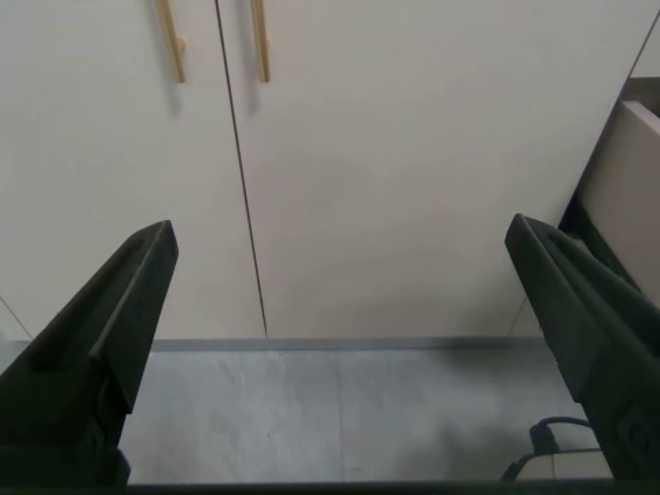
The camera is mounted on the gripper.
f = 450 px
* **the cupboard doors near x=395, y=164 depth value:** 496 millimetres
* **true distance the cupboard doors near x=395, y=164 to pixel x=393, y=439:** 435 millimetres
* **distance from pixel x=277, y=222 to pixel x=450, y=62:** 258 millimetres
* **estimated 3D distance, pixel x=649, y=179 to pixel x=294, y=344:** 555 millimetres
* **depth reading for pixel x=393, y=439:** 690 millimetres
